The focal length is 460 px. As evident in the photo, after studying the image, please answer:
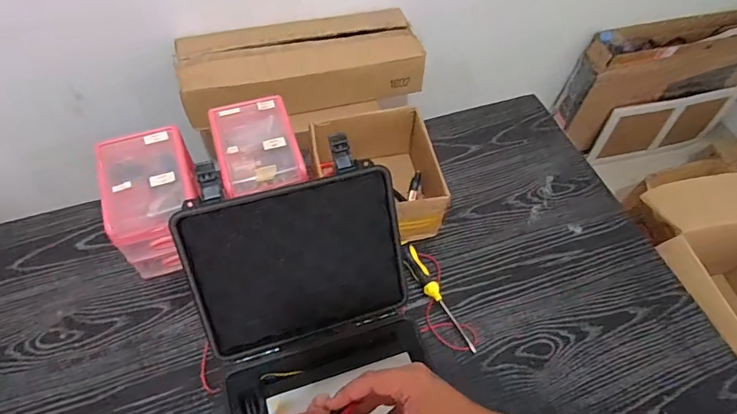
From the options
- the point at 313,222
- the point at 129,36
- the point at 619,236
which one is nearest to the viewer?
the point at 313,222

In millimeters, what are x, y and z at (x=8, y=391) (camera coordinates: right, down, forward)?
(-526, 269, 667)

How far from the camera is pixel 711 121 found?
1780mm

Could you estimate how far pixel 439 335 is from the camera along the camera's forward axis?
0.738 meters

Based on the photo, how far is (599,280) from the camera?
81.7 centimetres

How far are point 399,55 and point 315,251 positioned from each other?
0.678 m

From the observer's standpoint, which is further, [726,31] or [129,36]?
[726,31]

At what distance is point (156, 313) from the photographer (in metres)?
0.741

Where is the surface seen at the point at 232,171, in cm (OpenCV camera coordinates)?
(-22.2, -5.8, 74.6)

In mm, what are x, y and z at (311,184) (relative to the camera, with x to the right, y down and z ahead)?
(-73, -29, 581)

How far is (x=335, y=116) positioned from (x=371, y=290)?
603mm

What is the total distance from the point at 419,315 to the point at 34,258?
0.663 meters

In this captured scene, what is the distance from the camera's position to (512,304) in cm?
78.3

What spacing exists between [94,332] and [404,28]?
945 mm

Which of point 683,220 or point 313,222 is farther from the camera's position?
point 683,220

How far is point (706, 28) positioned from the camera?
5.640ft

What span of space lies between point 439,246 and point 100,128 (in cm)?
97.0

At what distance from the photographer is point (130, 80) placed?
129.2 cm

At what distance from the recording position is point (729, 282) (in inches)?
45.60

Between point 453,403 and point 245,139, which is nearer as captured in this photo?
point 453,403

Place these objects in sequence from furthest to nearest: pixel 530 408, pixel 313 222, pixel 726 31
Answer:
pixel 726 31 → pixel 530 408 → pixel 313 222

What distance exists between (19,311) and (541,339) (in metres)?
0.841

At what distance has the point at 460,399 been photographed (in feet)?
1.459
